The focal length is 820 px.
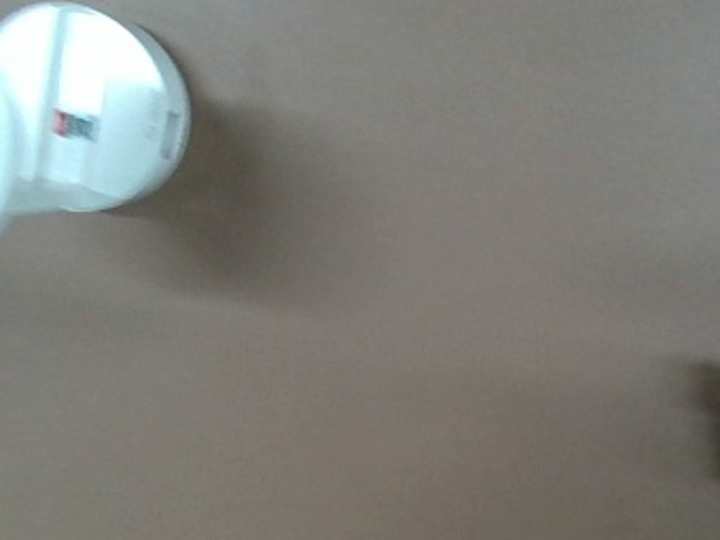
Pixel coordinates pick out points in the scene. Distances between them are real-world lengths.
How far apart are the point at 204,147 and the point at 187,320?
0.373 ft

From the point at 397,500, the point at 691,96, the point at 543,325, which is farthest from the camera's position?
the point at 397,500

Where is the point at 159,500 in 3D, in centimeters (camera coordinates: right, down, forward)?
(-14.1, 16.3, 57.5)

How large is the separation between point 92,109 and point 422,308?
23.2 cm

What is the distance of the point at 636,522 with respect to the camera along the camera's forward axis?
0.537m

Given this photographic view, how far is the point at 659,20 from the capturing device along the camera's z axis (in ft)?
1.571

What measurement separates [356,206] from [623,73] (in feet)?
0.588

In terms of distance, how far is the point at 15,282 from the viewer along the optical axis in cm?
55.7

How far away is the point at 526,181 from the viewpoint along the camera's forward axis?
505mm

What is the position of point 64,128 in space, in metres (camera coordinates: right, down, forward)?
(-0.176, -0.084, 0.507)

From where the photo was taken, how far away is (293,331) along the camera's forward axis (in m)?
0.540

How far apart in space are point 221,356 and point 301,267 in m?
0.083

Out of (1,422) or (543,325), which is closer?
(543,325)

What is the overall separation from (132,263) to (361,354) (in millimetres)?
160

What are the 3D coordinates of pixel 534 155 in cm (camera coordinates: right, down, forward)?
(10.7, -6.9, 50.2)

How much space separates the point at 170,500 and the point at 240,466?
5.8 centimetres

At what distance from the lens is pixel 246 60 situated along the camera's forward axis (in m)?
0.512

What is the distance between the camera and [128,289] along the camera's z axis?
548 millimetres

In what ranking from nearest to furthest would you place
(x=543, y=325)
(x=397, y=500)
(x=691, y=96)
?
(x=691, y=96), (x=543, y=325), (x=397, y=500)

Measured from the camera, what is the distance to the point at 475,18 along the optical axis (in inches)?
19.35

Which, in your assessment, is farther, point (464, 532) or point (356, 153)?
point (464, 532)

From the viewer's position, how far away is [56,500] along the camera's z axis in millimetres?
585
